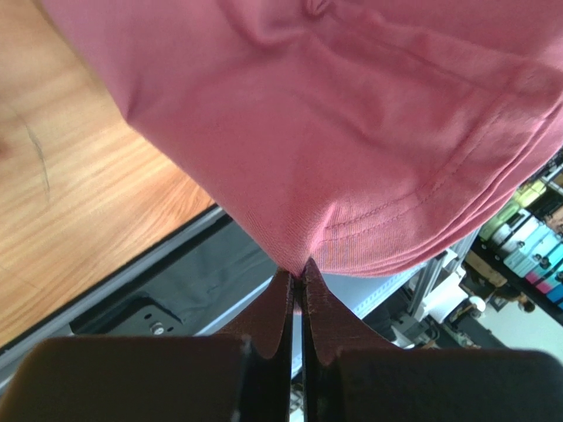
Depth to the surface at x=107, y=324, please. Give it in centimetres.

28.7

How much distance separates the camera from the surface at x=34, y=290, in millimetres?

230

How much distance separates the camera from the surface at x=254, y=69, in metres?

0.176

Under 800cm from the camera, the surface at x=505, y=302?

yes

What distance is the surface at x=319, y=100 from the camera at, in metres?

0.169

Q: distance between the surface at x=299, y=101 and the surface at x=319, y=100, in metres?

0.009

